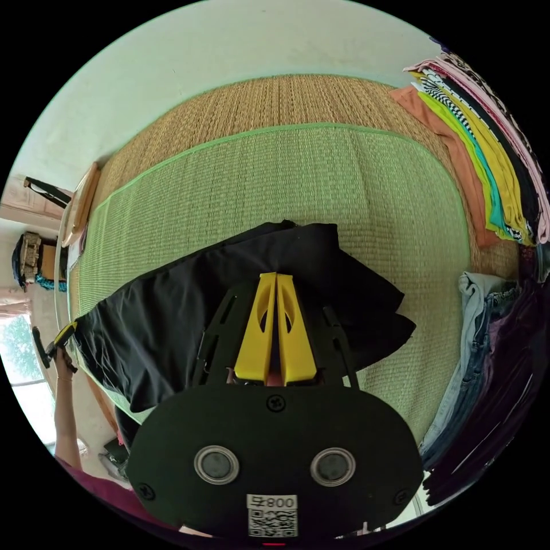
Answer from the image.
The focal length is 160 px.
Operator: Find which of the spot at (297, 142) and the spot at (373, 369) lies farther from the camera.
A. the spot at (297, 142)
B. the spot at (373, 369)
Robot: A. the spot at (297, 142)
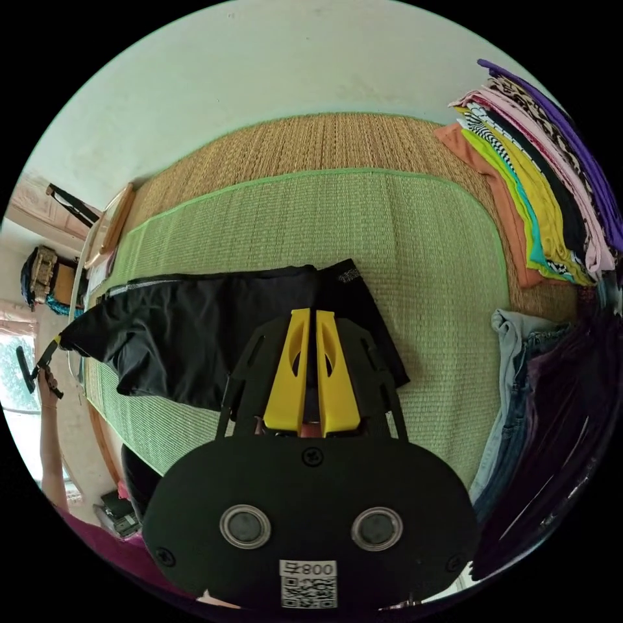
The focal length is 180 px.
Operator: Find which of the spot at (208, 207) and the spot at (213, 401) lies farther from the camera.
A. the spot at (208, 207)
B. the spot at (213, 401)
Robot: A. the spot at (208, 207)
